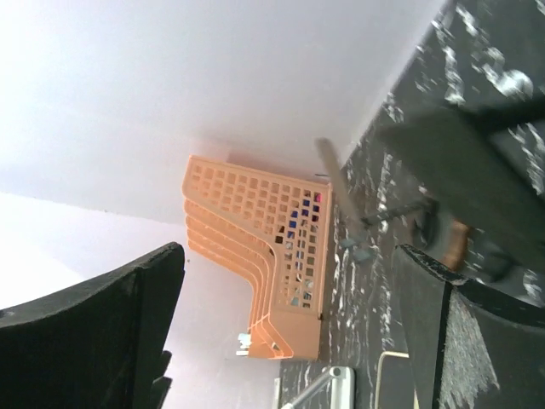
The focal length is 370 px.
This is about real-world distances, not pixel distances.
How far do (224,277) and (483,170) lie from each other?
36.11 inches

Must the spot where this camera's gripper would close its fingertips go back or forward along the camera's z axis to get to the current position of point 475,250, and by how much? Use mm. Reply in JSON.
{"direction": "forward", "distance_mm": 107}

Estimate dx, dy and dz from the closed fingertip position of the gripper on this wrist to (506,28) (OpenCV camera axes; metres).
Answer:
(0.175, -0.156, 0.121)

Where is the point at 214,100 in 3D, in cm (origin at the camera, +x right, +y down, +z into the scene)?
(-9.4, -17.0, 61.4)

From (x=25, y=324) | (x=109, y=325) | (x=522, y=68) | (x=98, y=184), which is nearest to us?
(x=25, y=324)

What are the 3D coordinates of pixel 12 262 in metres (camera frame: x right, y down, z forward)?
(-0.623, 0.138, 0.937)

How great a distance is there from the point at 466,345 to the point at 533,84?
22.8 centimetres

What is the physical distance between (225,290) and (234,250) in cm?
21.7

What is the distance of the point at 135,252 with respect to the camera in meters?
0.99

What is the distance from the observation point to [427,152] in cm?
14.0

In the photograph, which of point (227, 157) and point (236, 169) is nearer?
point (236, 169)

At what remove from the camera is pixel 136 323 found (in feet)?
0.36

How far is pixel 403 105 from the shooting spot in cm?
44.5

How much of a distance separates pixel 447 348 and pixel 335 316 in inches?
18.83

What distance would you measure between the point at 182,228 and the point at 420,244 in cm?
81.7

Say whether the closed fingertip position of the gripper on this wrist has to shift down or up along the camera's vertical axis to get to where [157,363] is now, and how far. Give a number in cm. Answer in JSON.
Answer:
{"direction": "down", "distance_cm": 3.4}

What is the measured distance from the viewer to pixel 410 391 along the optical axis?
288 millimetres

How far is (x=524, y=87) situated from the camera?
0.24 m

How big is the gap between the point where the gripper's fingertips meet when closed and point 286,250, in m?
0.51

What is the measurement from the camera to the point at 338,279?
56.2 cm

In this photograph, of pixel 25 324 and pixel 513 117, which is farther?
pixel 513 117

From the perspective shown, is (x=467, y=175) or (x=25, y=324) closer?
(x=25, y=324)

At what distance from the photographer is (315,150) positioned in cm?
67.6

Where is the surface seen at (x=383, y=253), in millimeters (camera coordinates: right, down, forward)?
(129, 57, 417)

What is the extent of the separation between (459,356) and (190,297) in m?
0.93

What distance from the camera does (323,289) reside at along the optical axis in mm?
636

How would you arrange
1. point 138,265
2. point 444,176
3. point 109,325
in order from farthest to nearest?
point 444,176 > point 138,265 > point 109,325
